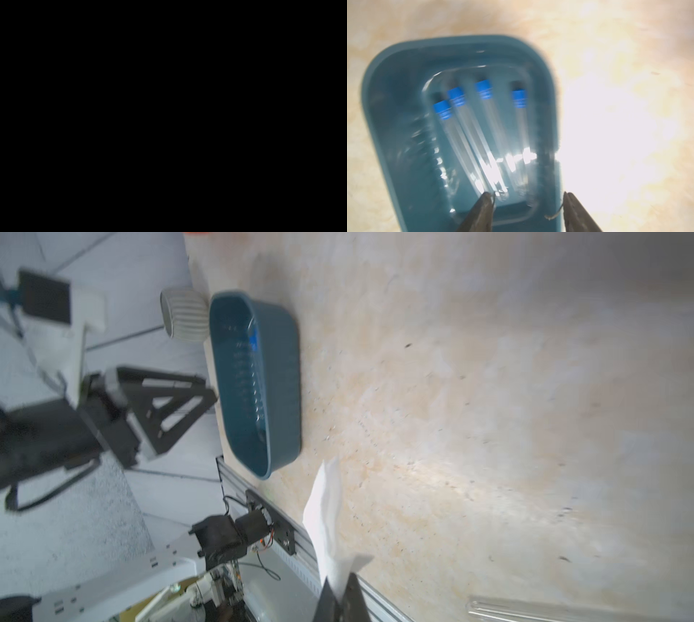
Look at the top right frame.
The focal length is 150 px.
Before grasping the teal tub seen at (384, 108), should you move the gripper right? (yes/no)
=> No.
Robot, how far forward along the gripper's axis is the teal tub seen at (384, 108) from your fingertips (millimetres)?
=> ~58 millimetres.
